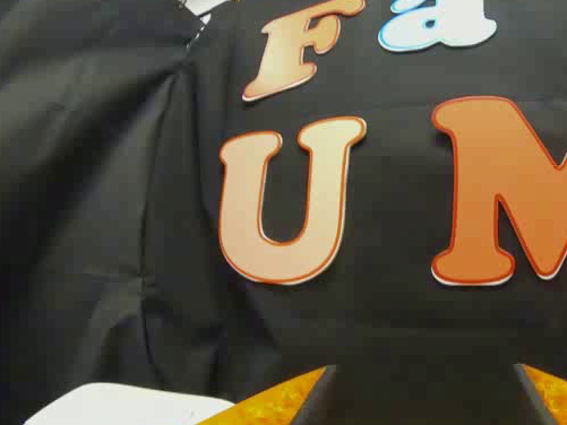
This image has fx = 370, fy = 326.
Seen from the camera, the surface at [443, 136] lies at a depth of 50 cm.
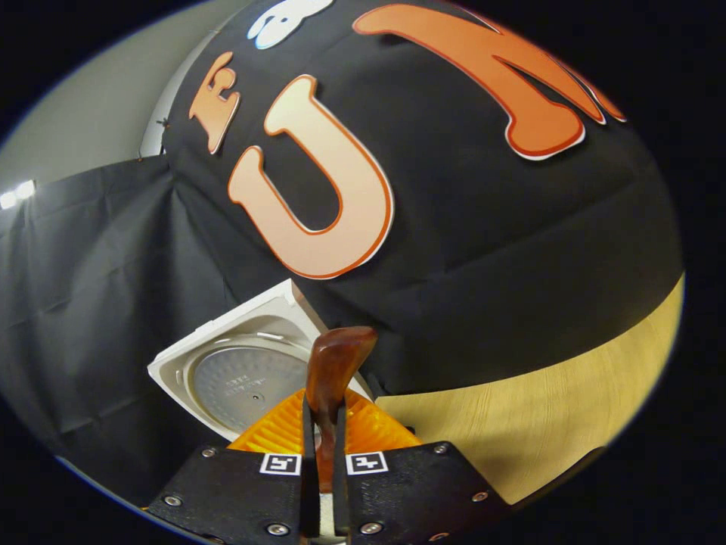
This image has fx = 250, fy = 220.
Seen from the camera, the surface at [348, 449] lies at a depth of 7 cm.
